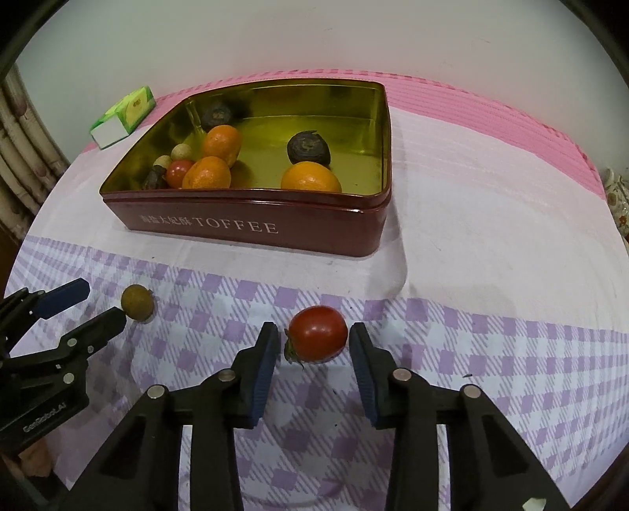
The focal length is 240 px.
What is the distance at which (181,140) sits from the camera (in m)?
0.237

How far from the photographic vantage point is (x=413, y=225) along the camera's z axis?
0.513 ft

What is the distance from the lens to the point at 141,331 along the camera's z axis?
13.6cm

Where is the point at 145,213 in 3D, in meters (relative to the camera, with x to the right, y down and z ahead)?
(-0.128, -0.041, 0.150)

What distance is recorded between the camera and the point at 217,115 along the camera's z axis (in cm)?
22.1

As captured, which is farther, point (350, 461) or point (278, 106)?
point (278, 106)

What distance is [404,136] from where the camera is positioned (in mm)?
210

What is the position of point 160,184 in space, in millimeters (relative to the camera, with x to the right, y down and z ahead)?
(-133, -72, 172)

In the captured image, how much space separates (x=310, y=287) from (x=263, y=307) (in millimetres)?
30

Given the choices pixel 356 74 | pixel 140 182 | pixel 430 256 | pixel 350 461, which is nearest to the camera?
pixel 350 461

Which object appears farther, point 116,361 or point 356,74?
point 356,74

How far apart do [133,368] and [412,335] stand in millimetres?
180

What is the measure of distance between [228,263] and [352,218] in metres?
0.087

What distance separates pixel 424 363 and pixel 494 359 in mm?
56

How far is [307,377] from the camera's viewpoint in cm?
11.9

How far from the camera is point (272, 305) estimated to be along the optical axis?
14.0 cm

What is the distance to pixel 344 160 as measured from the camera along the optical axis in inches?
7.67

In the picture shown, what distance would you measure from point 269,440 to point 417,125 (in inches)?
12.27

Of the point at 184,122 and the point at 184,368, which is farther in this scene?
the point at 184,122

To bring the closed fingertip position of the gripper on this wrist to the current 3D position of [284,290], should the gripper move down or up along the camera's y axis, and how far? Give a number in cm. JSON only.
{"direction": "up", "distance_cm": 2.3}

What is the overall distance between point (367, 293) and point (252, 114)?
0.249 m

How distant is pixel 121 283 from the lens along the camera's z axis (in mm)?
156

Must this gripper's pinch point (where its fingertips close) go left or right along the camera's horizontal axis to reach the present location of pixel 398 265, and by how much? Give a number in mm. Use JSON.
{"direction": "right", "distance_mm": 50}

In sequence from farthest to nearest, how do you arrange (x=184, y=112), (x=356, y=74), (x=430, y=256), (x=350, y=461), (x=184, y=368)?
(x=356, y=74) → (x=184, y=112) → (x=430, y=256) → (x=184, y=368) → (x=350, y=461)

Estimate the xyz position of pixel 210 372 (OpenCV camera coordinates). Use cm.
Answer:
(-6.0, 6.2, 12.3)

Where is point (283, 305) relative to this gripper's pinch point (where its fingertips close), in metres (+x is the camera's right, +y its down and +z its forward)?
(-0.018, -0.014, 0.010)

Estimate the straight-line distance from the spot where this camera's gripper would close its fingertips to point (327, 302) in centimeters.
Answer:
2.0
